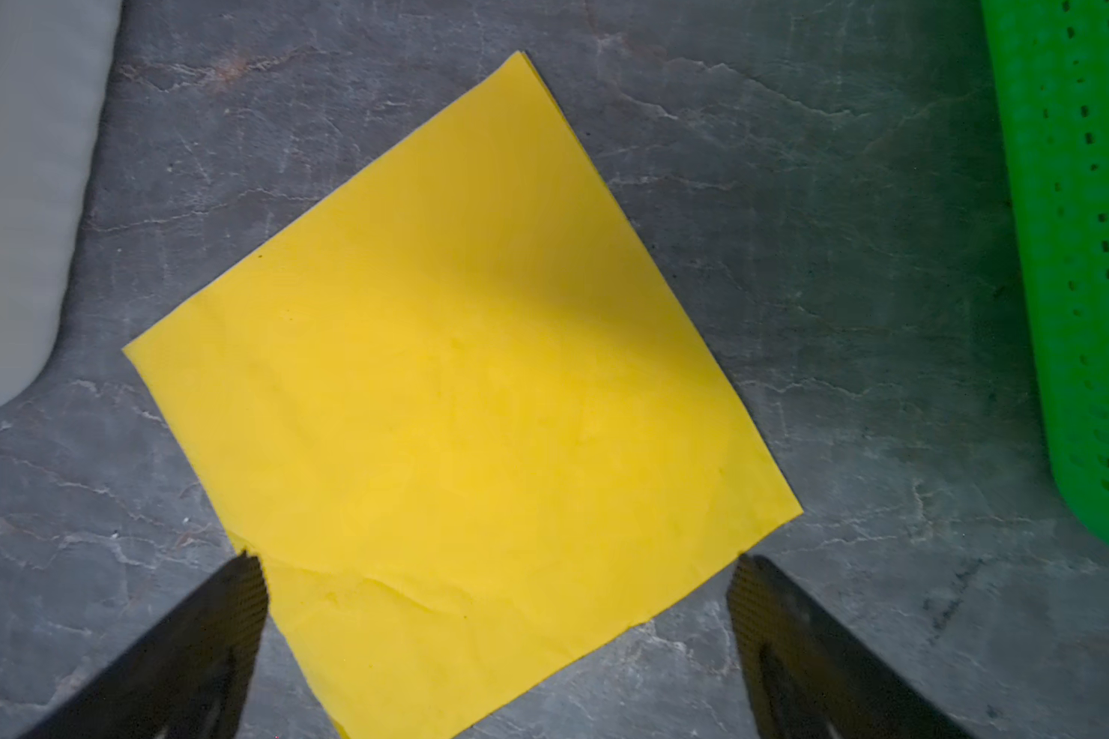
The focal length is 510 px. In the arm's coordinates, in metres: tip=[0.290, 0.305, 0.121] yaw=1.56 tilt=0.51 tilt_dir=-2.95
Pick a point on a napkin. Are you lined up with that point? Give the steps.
Napkin: at (453, 393)
Where the gripper would land: (519, 443)
Error right in the image ≈ -0.026 m
Error up in the image ≈ 0.019 m
Image right, in the arm's axes = (cos(yaw), sin(yaw)) = (cos(1.56), sin(1.56)) = (0.011, 1.000)
Image up, in the arm's axes = (-sin(yaw), cos(yaw)) = (-1.000, 0.011)
Move = error right * image right + error up * image up = -0.026 * (0.011, 1.000) + 0.019 * (-1.000, 0.011) = (-0.019, -0.026) m
Goal = tip + move = (0.290, 0.305) + (-0.019, -0.026) = (0.271, 0.279) m
Distance to move = sqrt((-0.019)^2 + (-0.026)^2) = 0.032 m
Lined up (within 0.02 m)? 0.032 >= 0.02, so no
